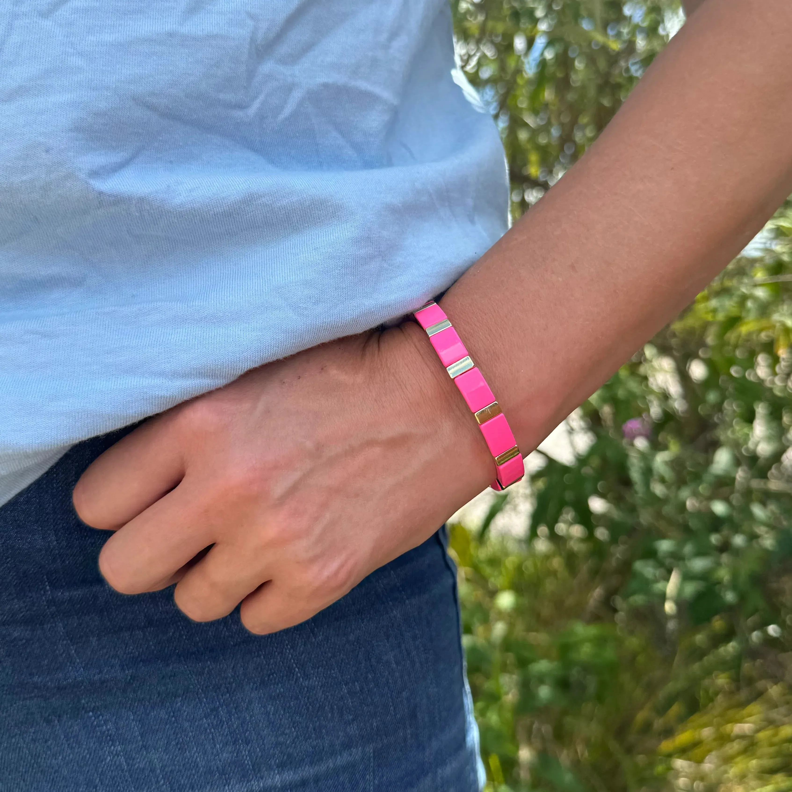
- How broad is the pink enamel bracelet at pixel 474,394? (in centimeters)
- 0.7 centimeters
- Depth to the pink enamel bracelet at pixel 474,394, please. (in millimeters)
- 316 millimeters
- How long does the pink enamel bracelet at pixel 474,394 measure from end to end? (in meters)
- 0.058 meters
